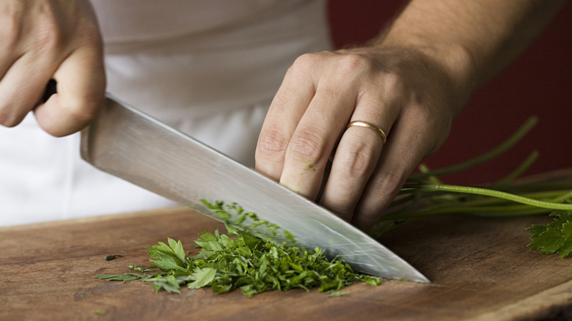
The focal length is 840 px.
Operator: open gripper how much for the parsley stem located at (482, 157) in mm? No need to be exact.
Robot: 4 mm
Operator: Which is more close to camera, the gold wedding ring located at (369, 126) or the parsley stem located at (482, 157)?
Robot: the gold wedding ring
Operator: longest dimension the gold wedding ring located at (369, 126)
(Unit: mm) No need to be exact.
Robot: 20 mm
